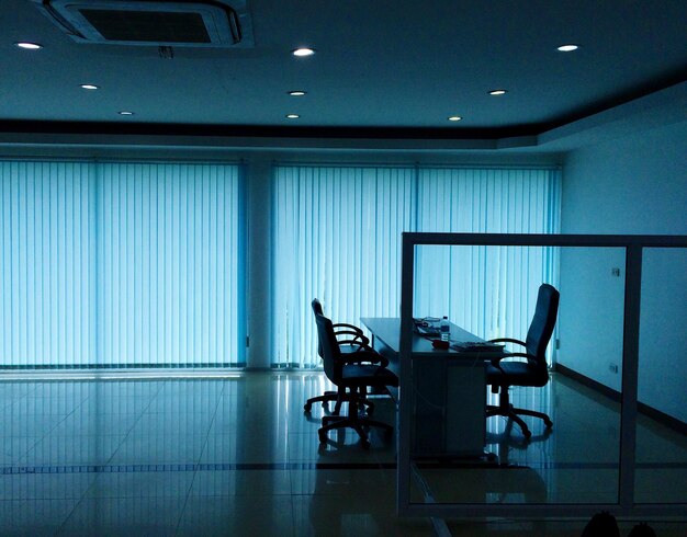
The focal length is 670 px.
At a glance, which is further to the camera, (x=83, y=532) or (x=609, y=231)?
(x=609, y=231)

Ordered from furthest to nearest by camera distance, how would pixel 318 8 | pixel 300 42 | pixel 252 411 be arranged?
pixel 252 411 → pixel 300 42 → pixel 318 8

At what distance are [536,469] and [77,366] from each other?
537cm

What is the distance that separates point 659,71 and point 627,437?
2604mm

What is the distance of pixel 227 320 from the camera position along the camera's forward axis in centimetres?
797

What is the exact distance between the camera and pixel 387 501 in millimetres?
4277

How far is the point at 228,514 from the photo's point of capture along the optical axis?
13.1ft

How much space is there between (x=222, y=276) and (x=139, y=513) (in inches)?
163

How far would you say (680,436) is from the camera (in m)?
5.55

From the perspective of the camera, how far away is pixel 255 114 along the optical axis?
6566 millimetres

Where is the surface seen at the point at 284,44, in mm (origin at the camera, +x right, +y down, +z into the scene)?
(-357, -1363, 4090)

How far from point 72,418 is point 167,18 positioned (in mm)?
4028

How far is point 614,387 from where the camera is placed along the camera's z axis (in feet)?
14.9

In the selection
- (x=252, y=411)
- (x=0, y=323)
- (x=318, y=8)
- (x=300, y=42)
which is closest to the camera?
(x=318, y=8)

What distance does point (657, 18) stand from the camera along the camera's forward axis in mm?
3561

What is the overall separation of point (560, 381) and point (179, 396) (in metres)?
3.91

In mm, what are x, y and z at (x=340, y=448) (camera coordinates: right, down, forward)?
(-22, 1418, 5289)

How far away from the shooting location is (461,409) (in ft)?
16.3

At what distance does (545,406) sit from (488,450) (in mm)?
1280

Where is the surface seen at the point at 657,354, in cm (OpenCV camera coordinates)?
(284, 78, 609)

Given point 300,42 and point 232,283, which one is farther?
point 232,283

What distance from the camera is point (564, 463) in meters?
5.00

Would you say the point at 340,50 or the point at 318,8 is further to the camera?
the point at 340,50
